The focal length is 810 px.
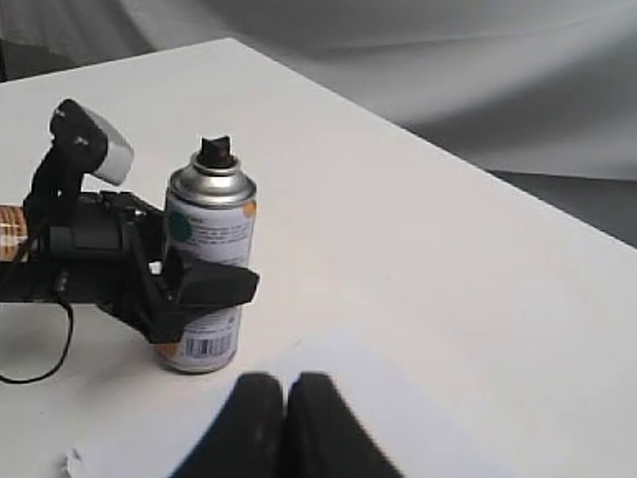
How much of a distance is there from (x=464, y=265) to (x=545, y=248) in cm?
8.1

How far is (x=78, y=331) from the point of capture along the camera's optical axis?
581 mm

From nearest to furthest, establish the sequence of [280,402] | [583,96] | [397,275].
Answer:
[280,402] → [397,275] → [583,96]

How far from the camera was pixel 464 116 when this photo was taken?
3.605ft

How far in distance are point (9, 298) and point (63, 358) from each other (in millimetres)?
107

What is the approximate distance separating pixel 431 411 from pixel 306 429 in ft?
1.490

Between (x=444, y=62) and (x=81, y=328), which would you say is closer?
(x=81, y=328)

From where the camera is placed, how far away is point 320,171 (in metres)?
0.816

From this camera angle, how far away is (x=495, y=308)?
2.098 feet

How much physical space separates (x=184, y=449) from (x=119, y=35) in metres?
1.560

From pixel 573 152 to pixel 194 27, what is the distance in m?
0.854

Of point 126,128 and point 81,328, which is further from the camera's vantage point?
point 126,128

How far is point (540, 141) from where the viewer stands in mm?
1052

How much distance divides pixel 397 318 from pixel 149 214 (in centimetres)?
21.7

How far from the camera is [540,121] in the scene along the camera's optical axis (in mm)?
1033

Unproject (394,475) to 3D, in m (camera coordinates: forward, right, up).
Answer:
(0.088, 0.008, -0.025)

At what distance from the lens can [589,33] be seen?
92.3 centimetres

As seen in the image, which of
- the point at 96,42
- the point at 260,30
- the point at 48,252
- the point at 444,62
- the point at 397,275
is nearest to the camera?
the point at 48,252

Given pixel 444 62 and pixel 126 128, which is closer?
pixel 126 128

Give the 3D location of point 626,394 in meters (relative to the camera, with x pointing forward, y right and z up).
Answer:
(0.567, 0.208, -0.105)

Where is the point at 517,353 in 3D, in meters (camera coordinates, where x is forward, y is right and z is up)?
(0.595, 0.142, -0.082)

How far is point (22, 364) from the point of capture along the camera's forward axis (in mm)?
547

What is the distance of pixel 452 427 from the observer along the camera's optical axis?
1.727ft
